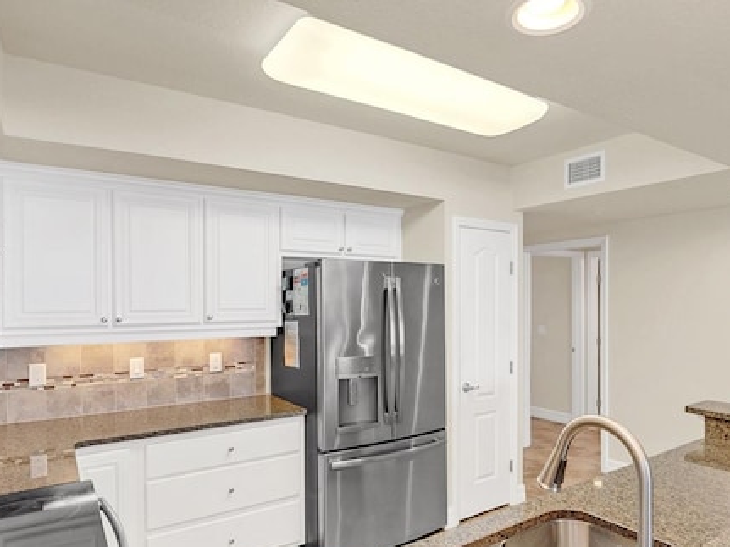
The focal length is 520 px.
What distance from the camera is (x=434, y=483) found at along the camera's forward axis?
10.6 ft

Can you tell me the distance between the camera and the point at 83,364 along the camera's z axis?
2.93 m

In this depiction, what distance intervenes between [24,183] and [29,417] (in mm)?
1180

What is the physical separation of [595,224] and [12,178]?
3.98 m

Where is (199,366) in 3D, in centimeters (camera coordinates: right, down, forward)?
(-101, 58, 324)

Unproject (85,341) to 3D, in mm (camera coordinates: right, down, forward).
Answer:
(-1385, 345, 2691)

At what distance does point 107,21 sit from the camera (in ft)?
6.54

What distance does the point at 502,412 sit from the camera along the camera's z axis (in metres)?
3.63

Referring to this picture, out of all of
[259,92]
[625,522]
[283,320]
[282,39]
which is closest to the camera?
[625,522]

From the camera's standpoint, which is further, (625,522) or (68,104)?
(68,104)

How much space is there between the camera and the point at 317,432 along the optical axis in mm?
2875

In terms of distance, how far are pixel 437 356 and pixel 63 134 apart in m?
2.28

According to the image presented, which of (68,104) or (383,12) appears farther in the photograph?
(68,104)

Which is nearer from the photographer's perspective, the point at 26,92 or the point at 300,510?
the point at 26,92

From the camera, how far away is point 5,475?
1973 millimetres

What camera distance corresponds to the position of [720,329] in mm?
3510

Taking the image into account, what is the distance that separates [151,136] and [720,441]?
9.16 ft

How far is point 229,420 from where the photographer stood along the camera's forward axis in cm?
275

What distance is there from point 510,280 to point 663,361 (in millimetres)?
1392

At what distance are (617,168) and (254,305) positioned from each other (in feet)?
7.54

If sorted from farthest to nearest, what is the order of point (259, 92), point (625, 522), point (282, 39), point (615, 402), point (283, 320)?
point (615, 402) → point (283, 320) → point (259, 92) → point (282, 39) → point (625, 522)

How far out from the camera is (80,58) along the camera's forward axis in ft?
7.44

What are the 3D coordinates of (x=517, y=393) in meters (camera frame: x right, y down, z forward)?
(1.12, 0.88, 3.69)
